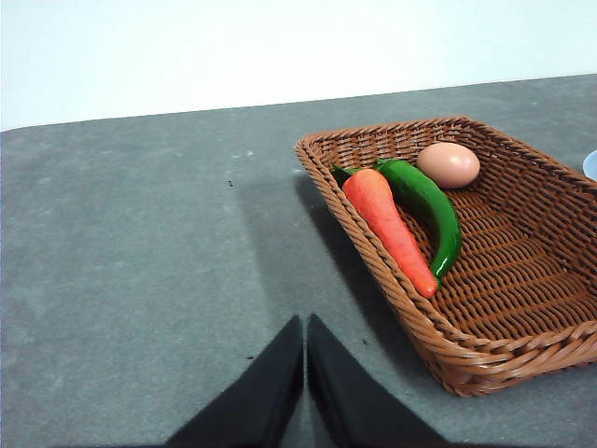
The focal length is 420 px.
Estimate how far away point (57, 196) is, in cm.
46.8
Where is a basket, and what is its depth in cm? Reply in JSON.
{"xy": [522, 355], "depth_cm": 18.5}
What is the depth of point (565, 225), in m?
0.324
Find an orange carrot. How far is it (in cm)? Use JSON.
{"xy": [387, 225], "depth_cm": 31.6}
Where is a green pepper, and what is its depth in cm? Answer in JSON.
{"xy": [431, 208], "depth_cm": 34.6}
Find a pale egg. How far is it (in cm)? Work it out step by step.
Pixel: (448, 165)
Edges: (429, 146), (471, 181)
Size in the image = sqrt((471 - 429)**2 + (181 - 146)**2) = 55 px
Real size ~ 5.3 cm
Depth = focal length * real size / size in the image = 420 * 5.3 / 55 = 40.5 cm
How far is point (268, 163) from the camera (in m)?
0.525
